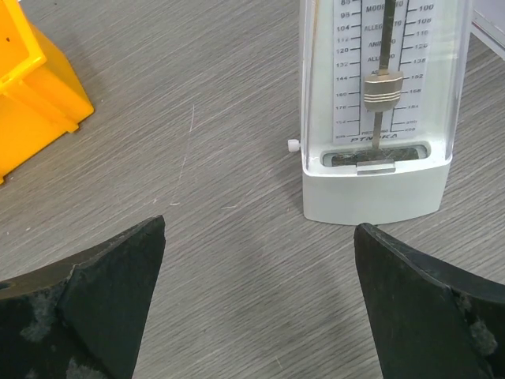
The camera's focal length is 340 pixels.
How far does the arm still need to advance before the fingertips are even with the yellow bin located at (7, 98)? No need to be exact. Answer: 6 inches
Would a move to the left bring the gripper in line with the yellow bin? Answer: yes
